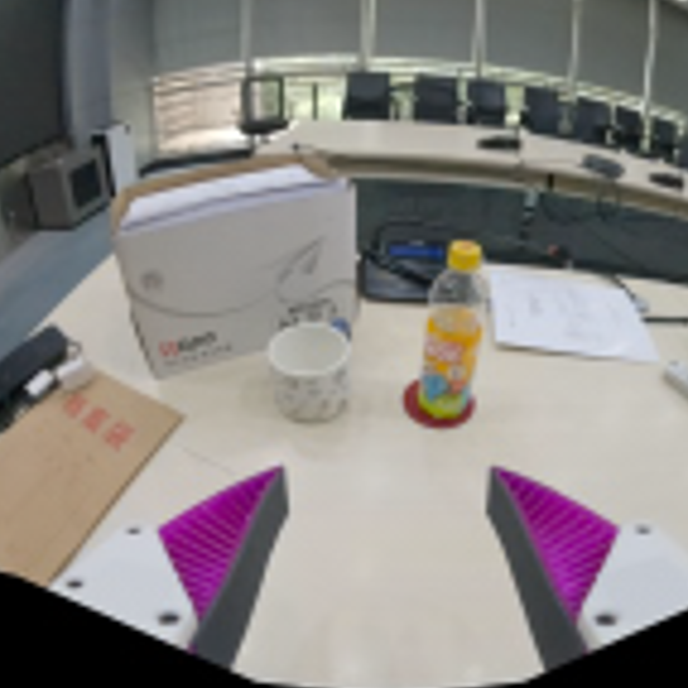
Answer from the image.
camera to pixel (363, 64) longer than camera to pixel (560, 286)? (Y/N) Y
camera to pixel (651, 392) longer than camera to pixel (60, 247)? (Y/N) N
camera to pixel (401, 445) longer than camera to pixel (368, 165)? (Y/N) N
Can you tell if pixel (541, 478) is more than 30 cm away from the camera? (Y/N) Y
